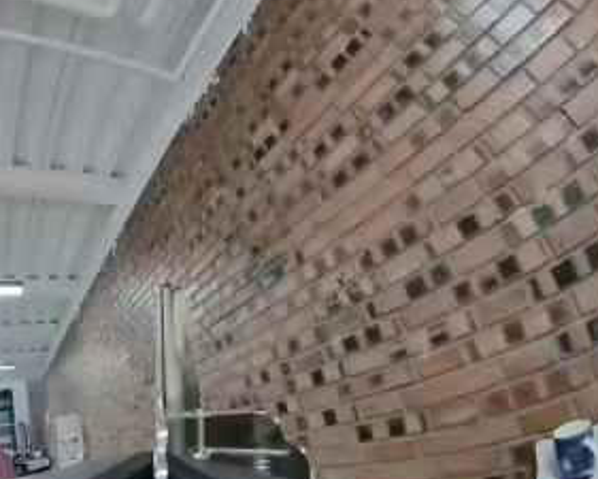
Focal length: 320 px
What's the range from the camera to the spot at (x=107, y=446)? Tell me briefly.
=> Relative to the camera, the spot at (x=107, y=446) sits at a depth of 196.5 cm.
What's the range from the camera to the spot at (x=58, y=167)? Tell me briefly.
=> Relative to the camera, the spot at (x=58, y=167) sits at a depth of 182.8 cm.
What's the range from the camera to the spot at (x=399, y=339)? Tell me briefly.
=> Relative to the camera, the spot at (x=399, y=339) sits at a depth of 82.5 cm.
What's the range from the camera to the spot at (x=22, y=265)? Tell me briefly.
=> Relative to the camera, the spot at (x=22, y=265) sits at a depth of 236.6 cm.
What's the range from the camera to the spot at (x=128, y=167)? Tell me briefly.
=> Relative to the camera, the spot at (x=128, y=167) sits at a depth of 218.6 cm.
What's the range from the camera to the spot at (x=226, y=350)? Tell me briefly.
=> Relative to the camera, the spot at (x=226, y=350) sits at a depth of 121.1 cm.
